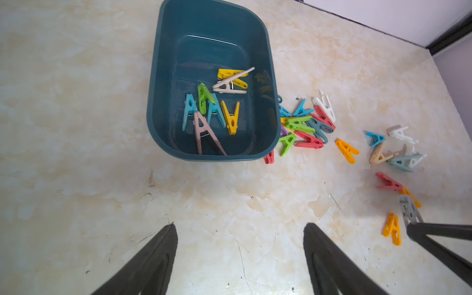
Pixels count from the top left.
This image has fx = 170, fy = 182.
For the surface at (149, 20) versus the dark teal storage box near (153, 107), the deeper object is the surface at (149, 20).
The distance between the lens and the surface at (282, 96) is 32 cm.
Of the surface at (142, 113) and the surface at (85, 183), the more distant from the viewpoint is the surface at (142, 113).
